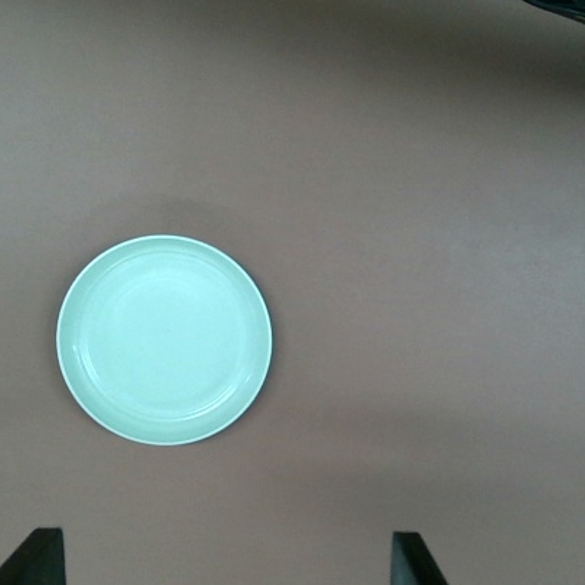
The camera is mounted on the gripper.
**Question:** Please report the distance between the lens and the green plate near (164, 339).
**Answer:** 540 millimetres.

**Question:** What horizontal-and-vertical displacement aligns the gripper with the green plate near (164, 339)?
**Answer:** 87 millimetres left and 17 millimetres up.

